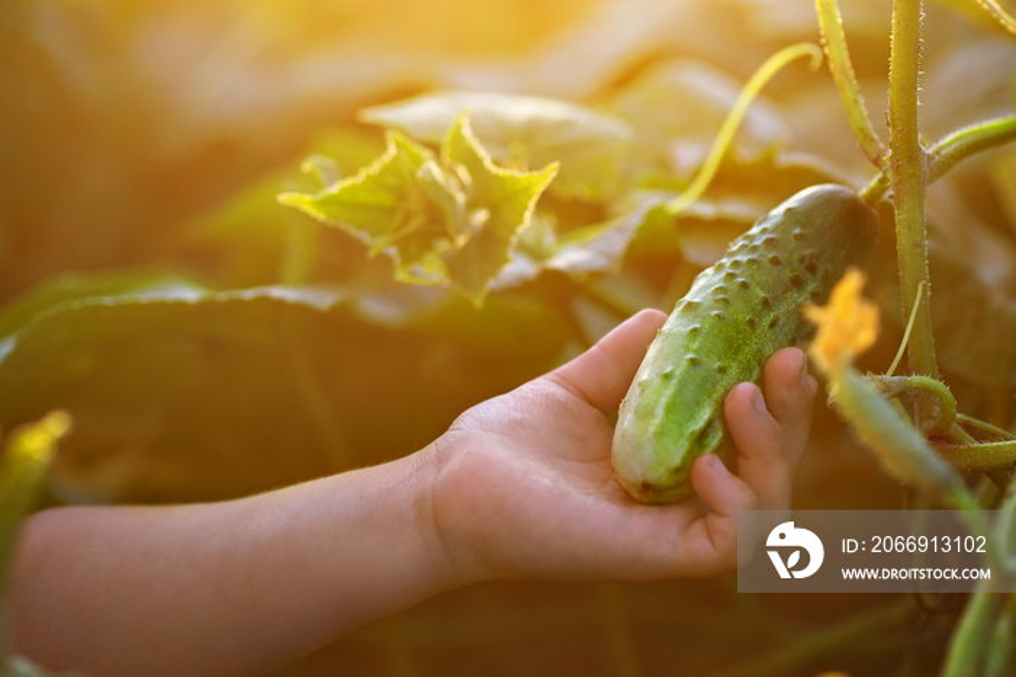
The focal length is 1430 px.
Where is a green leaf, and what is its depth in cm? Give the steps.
Position in the image: (436, 209)
Opposite edges: (279, 198), (529, 215)
Span in the image = sqrt((529 - 279)**2 + (215 - 198)**2) = 251 px
Actual span ~ 7.5 cm
Distance from the camera = focal length * actual span / span in the image = 1430 * 7.5 / 251 = 42.7 cm
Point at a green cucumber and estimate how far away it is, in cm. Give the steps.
Position in the image: (733, 336)
Opposite edges: (620, 481), (846, 188)
Span in the image = sqrt((846 - 620)**2 + (481 - 188)**2) = 370 px
Actual span ~ 9.5 cm
Distance from the camera = focal length * actual span / span in the image = 1430 * 9.5 / 370 = 36.7 cm
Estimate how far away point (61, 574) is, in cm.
40.7
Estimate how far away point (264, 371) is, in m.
0.583
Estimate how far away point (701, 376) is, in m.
0.355
